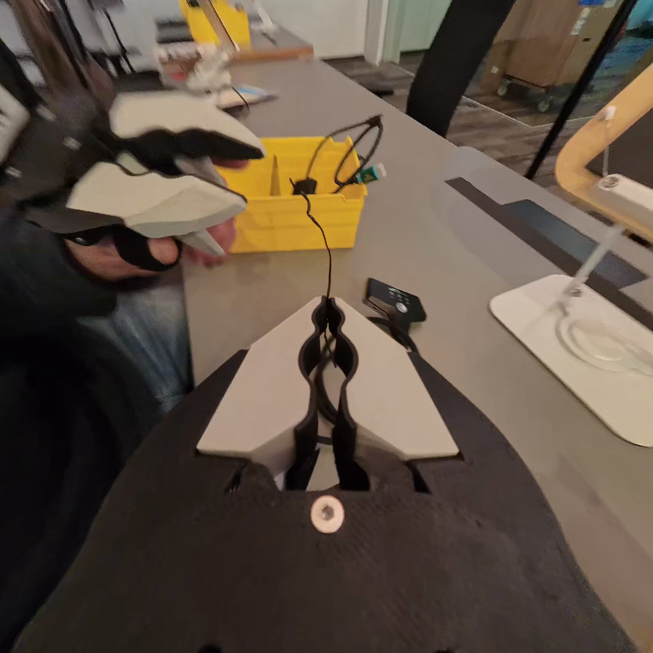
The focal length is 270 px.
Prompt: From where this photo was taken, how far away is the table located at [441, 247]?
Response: 48 centimeters.

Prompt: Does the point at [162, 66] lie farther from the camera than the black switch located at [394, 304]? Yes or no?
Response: Yes.

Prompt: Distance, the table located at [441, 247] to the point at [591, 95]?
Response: 448 centimeters.

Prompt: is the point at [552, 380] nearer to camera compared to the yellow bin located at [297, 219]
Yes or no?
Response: Yes.

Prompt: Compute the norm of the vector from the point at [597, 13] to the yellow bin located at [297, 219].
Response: 388 centimeters.

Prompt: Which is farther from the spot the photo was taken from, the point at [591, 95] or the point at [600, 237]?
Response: The point at [591, 95].

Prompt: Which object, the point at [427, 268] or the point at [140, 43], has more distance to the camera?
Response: The point at [140, 43].

